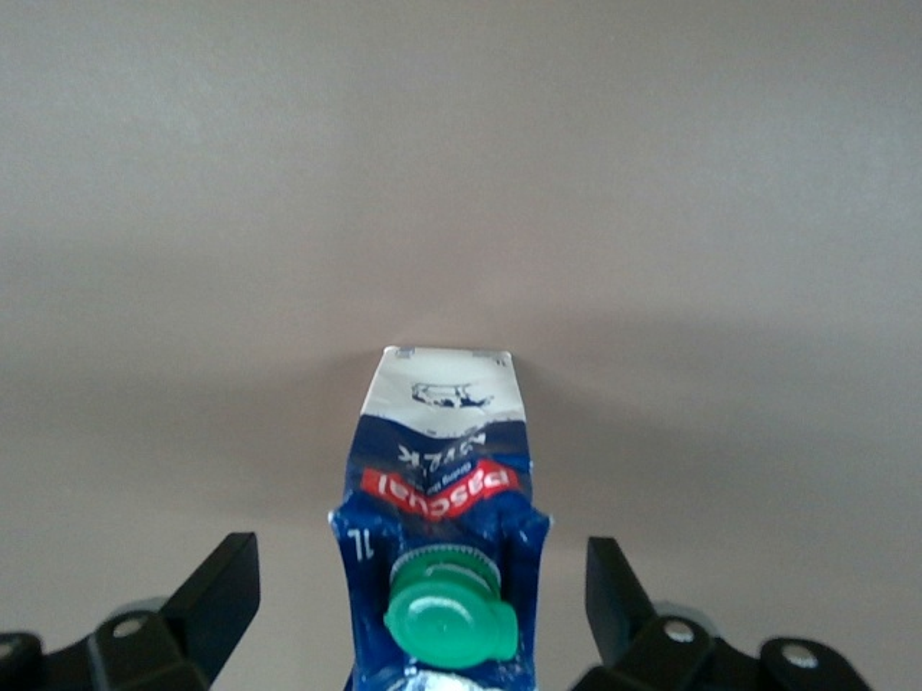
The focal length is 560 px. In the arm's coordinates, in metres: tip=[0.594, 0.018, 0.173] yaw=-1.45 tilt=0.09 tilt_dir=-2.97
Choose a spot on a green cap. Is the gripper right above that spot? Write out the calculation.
Green cap: at (450, 619)
Going straight down, the gripper lands at: (427, 550)
Error right in the image ≈ 0.007 m
Error up in the image ≈ -0.007 m
Image right, in the arm's axes = (cos(yaw), sin(yaw)) = (cos(-1.45), sin(-1.45)) = (0.121, -0.993)
Image up, in the arm's axes = (-sin(yaw), cos(yaw)) = (0.993, 0.121)
Move = error right · image right + error up · image up = 0.007 · (0.121, -0.993) + (-0.007) · (0.993, 0.121) = (-0.006, -0.008) m
New position = tip + move = (0.594, 0.018) + (-0.006, -0.008) = (0.588, 0.010) m
Length of the move = √((-0.006)² + (-0.008)²) = 0.010 m
Lined up (within 0.02 m)? 0.010 < 0.02, so yes
